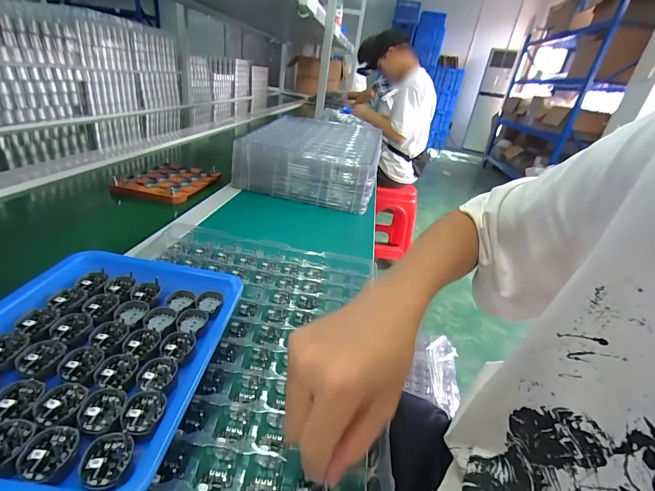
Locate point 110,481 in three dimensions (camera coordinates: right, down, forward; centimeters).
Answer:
(-12.0, 13.0, 18.0)

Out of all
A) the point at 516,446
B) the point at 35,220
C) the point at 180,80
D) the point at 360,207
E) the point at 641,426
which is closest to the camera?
the point at 641,426

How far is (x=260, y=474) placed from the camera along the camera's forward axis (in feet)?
0.747

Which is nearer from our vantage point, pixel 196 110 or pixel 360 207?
pixel 360 207

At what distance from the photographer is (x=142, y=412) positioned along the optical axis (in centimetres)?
21.6

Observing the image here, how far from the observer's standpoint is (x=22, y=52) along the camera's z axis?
87.8 cm

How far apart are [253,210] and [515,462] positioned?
582 mm

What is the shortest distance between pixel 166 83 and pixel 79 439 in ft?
5.625

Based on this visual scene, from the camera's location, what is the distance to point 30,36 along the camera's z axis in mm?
900

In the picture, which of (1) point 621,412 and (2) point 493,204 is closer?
(1) point 621,412

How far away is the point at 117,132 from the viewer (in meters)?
1.292

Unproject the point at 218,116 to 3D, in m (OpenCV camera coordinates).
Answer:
(-0.689, -0.812, 2.053)

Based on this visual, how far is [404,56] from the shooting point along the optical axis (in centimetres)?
183.9

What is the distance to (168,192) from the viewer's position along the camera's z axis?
62.6 cm

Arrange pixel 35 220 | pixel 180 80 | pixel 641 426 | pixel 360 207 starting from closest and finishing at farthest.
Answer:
1. pixel 641 426
2. pixel 360 207
3. pixel 35 220
4. pixel 180 80

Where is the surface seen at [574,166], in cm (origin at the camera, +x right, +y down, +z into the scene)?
(19.6, -6.3, 26.0)

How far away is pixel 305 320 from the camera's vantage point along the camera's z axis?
373 millimetres

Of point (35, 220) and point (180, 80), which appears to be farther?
point (180, 80)

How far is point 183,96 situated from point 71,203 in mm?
913

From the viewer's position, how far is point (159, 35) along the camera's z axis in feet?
4.635

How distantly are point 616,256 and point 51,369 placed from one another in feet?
1.271

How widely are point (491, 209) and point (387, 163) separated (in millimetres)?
1509

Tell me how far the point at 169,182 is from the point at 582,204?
675 mm
